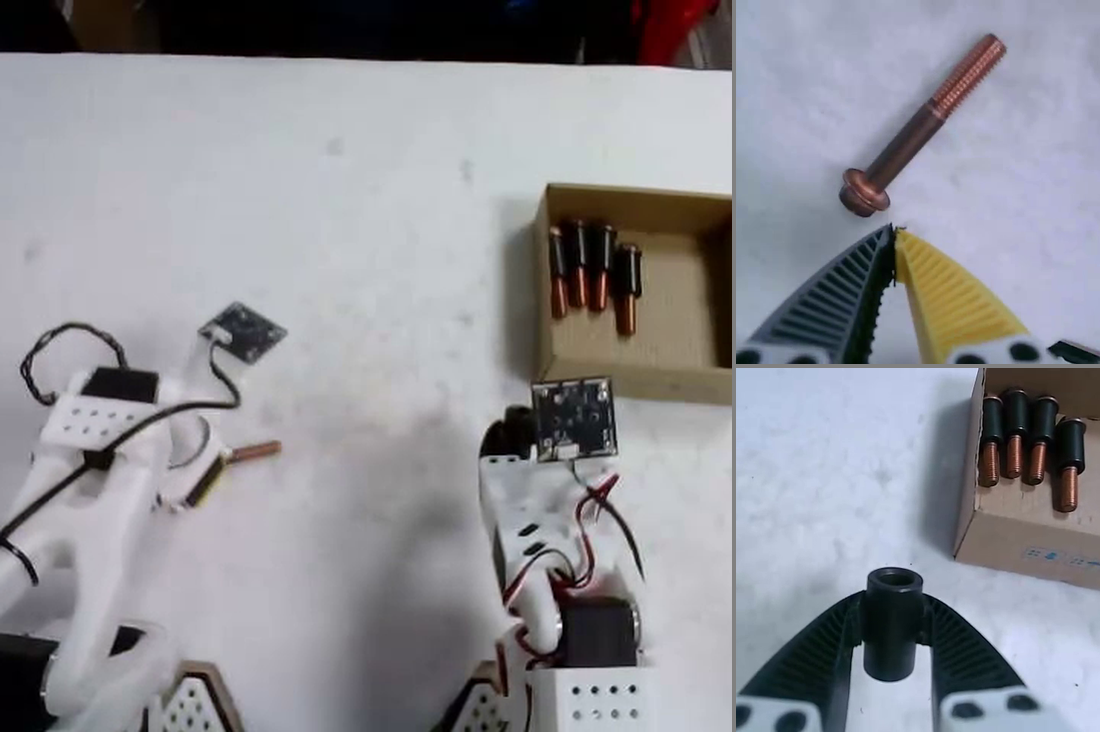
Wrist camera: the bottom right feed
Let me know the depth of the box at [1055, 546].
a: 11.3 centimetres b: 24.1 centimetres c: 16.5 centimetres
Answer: c: 16.5 centimetres
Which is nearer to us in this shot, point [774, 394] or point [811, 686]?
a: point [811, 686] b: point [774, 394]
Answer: a: point [811, 686]
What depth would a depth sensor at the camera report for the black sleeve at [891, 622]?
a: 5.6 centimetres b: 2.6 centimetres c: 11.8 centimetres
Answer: c: 11.8 centimetres
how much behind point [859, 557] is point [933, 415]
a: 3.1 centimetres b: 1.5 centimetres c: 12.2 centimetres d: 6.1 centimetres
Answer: d: 6.1 centimetres
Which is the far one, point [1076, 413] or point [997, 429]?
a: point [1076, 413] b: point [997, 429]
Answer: a: point [1076, 413]
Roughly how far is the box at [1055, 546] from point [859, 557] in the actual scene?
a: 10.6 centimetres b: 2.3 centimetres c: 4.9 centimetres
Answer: a: 10.6 centimetres
